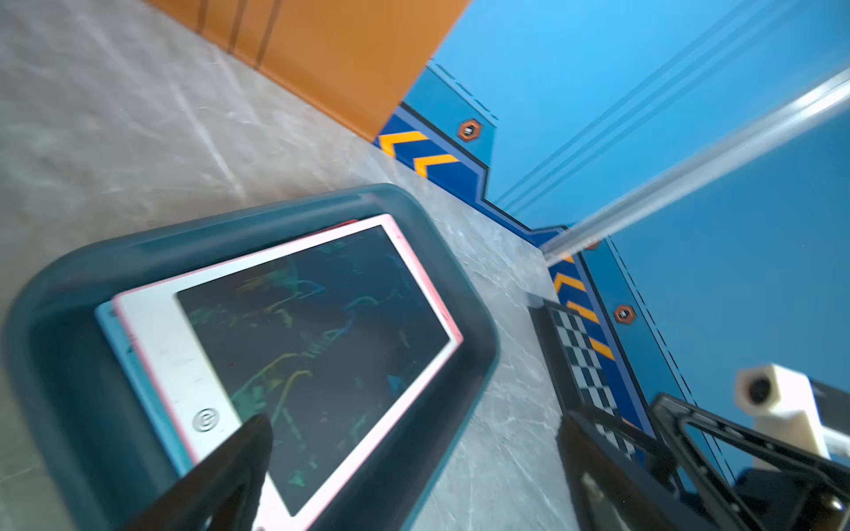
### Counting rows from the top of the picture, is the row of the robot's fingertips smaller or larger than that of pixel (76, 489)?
smaller

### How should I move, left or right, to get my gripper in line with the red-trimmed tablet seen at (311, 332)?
left

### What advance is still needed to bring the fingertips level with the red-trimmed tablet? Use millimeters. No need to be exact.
150 mm

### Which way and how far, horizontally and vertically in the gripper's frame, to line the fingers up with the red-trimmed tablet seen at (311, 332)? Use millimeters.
left: 94 mm, down: 88 mm

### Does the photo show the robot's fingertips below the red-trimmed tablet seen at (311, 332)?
yes

